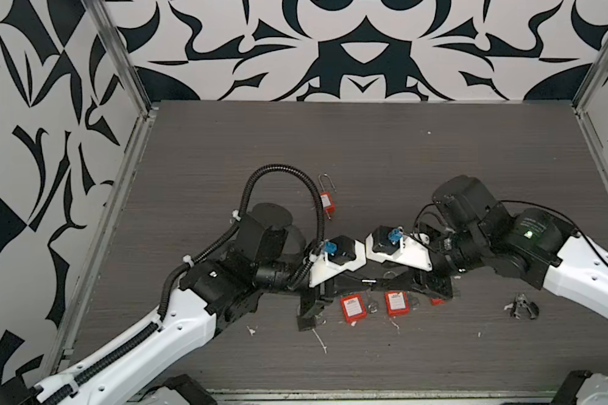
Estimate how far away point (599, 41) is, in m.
1.146
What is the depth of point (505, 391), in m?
0.804
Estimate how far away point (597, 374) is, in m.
0.658
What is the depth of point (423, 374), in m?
0.814
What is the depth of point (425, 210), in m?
0.639
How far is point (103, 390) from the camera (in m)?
0.443
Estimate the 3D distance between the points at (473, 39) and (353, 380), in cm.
81.5
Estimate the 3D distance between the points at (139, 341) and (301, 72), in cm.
84.9
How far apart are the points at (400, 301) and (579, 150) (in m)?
0.648
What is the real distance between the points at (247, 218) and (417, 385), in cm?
45.5
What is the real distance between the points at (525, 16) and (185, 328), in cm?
98.4
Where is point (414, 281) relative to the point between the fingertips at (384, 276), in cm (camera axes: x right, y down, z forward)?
3.5, -1.6, -8.3
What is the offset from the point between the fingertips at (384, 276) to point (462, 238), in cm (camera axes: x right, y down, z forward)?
9.6, -8.0, -10.7
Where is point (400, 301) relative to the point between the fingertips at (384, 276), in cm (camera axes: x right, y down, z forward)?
4.4, 8.9, 15.2
